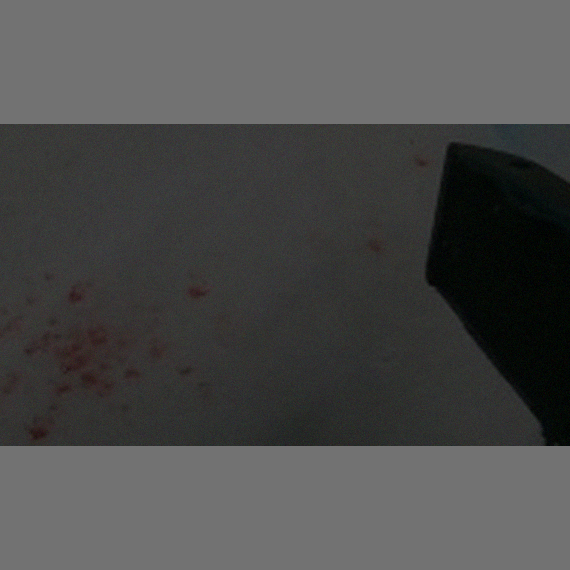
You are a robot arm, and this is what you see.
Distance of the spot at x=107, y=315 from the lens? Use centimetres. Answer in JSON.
{"estimate_cm": 16.5}

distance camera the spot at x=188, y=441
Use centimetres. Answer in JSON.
{"estimate_cm": 14.7}

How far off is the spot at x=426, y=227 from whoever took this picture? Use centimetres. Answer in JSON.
{"estimate_cm": 17.0}

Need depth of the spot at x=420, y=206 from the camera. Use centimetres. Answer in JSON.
{"estimate_cm": 17.3}

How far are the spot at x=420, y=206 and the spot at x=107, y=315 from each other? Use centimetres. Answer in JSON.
{"estimate_cm": 8.5}

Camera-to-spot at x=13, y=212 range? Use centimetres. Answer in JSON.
{"estimate_cm": 18.4}

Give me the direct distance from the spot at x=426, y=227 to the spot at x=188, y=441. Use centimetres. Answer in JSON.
{"estimate_cm": 7.8}

